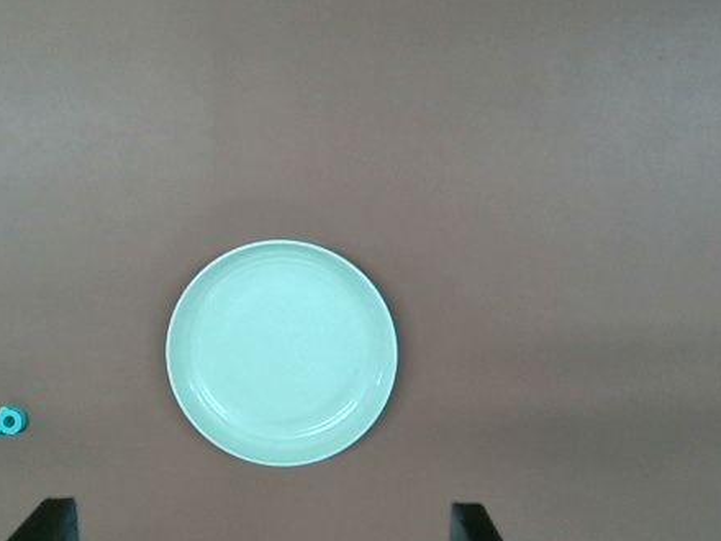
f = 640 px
Q1. For this image, determine the depth of pixel (74, 28). Round it. Spell it out.
A1. twenty-one inches

Q2. Say the depth of the green plate. Round it. Spell it out.
A2. twenty-two inches

